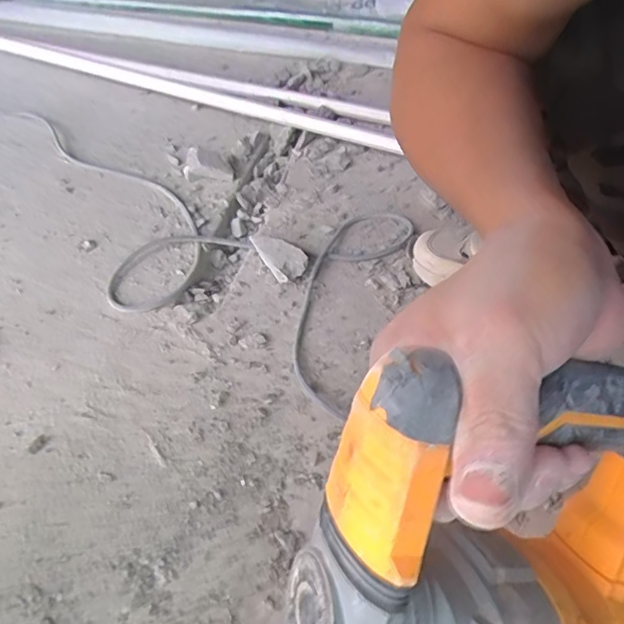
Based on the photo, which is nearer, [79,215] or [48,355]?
[48,355]

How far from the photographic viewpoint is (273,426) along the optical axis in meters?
0.531

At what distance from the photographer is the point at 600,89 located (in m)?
0.367

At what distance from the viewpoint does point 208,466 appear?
0.500 m

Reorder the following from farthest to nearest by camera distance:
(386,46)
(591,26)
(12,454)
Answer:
(386,46), (12,454), (591,26)

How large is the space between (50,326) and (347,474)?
514 mm

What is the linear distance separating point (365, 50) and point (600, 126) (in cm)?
81.6

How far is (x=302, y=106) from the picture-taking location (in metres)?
0.921

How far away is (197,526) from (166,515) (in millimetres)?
30

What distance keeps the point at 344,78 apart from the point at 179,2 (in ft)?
1.555

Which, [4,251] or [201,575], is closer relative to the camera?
[201,575]

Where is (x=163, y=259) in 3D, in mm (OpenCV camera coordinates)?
(-195, -69, 678)

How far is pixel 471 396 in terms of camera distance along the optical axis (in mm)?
174

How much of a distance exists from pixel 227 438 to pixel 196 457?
35 mm

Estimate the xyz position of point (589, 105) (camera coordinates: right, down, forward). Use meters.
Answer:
(0.205, -0.152, 0.379)

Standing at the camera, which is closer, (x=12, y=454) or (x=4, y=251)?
(x=12, y=454)

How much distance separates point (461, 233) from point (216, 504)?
42.6 centimetres

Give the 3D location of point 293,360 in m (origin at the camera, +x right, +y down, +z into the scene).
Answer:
(-0.021, 0.055, 0.583)

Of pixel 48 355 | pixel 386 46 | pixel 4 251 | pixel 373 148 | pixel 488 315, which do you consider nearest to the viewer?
pixel 488 315

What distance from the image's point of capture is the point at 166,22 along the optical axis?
3.726 ft

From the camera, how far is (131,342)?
590 mm

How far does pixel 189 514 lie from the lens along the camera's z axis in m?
0.471

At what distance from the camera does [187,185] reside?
0.777m
